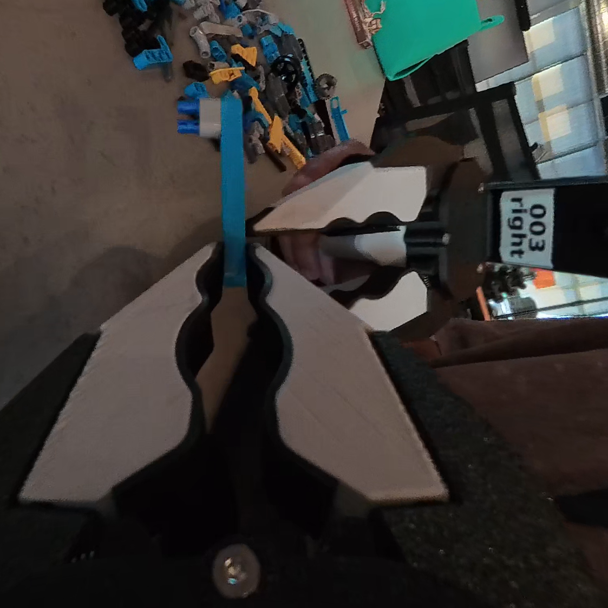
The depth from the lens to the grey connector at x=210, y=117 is 15.3 cm.
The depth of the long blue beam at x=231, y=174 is 15.1 cm.
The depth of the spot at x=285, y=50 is 46.5 cm.
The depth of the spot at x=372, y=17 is 116.0 cm.
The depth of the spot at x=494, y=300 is 412.2 cm.
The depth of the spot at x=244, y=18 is 35.8 cm.
